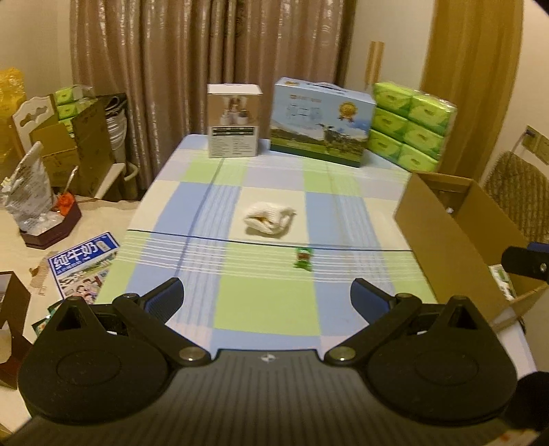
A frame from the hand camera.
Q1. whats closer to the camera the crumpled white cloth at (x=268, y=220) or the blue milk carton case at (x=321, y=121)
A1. the crumpled white cloth

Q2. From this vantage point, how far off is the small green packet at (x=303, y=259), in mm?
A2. ~431 millimetres

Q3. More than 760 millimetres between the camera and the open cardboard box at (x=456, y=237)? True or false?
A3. false

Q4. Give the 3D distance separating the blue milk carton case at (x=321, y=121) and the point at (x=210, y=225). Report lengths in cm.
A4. ~40.6 centimetres

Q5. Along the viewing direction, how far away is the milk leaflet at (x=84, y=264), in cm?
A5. ~54.3 centimetres

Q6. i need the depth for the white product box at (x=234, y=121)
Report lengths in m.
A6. ~0.611 metres

